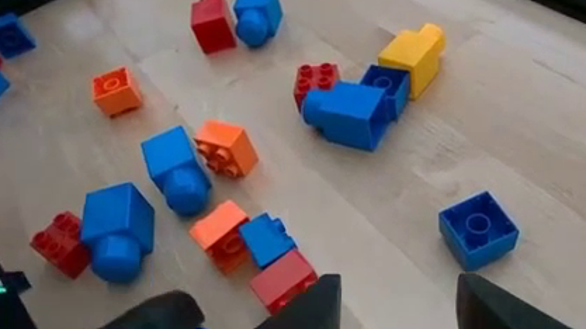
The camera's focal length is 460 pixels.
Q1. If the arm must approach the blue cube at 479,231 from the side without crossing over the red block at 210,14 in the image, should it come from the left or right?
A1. Right

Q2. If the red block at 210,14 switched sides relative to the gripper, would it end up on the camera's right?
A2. Yes

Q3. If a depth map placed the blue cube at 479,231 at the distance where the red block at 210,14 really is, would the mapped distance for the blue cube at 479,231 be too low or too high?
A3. Too high

